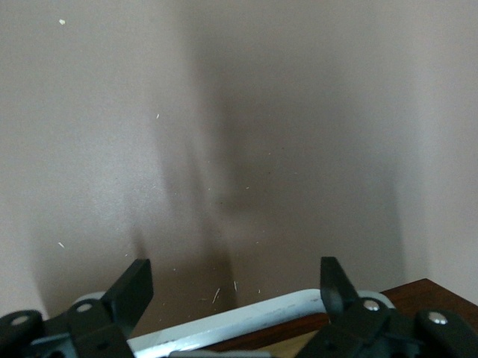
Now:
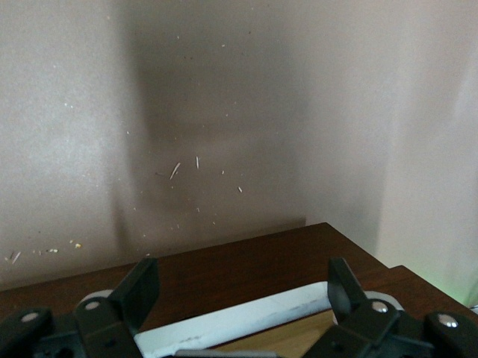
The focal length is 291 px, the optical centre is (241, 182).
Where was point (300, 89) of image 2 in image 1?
[324, 209]
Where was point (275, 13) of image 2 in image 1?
[290, 152]
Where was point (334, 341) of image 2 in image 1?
on the gripper
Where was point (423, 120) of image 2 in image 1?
[464, 213]
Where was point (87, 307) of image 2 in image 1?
on the gripper
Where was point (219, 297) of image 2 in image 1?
out of view
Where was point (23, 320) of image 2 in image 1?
on the gripper
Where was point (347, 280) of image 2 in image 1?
on the gripper
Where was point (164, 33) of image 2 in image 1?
[198, 188]
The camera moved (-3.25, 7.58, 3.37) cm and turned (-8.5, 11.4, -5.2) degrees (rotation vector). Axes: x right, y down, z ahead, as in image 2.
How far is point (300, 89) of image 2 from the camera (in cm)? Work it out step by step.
Match in image 1: (324, 209)
Lens distortion: small
With the camera's turn undone = (324, 209) rotated by (8.5, -11.4, 5.2) degrees = (263, 170)
Shift in y = 170 - 89 = 81 px
Pixels from centre = 170 - 182 = -12 px
Depth = (focal length * move down - pixels from centre * move ahead) / shift = (291 * 7.58 - (-12) * 3.37) / 81 = (2205.78 - (-40.44)) / 81 = 2246.22 / 81 = 27.7 cm
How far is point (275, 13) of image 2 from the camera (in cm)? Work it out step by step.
Match in image 1: (290, 152)
Lens distortion: small
With the camera's turn undone = (290, 152) rotated by (8.5, -11.4, 5.2) degrees = (237, 110)
Shift in y = 110 - 13 = 97 px
Pixels from centre = 110 - 182 = -72 px
Depth = (focal length * move down - pixels from centre * move ahead) / shift = (291 * 7.58 - (-72) * 3.37) / 97 = (2205.78 - (-242.64)) / 97 = 2448.42 / 97 = 25.2 cm
